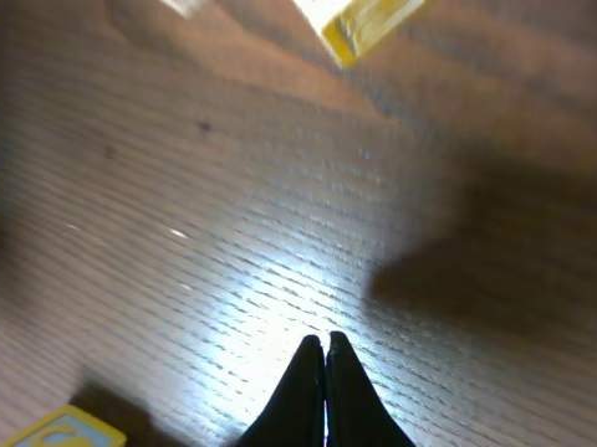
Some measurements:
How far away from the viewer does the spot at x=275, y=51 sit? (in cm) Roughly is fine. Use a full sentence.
In this image, the depth of the spot at x=275, y=51 is roughly 12 cm.
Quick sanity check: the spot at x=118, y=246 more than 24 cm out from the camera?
no
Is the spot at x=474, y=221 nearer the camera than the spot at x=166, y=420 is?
yes
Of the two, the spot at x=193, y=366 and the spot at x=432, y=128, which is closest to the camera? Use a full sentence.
Between the spot at x=432, y=128 and the spot at x=193, y=366, the nearer to the camera turns out to be the spot at x=432, y=128.
